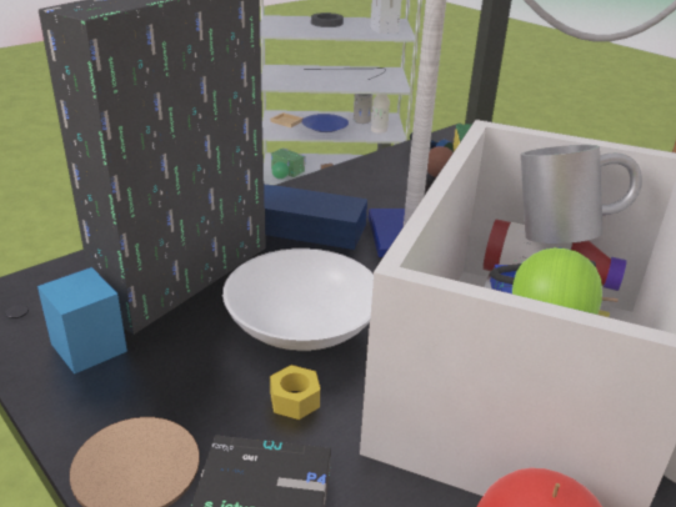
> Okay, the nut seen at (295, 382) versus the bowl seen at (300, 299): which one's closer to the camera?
the nut
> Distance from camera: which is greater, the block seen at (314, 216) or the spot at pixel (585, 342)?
the block seen at (314, 216)
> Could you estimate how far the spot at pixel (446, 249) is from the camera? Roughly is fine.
62 cm
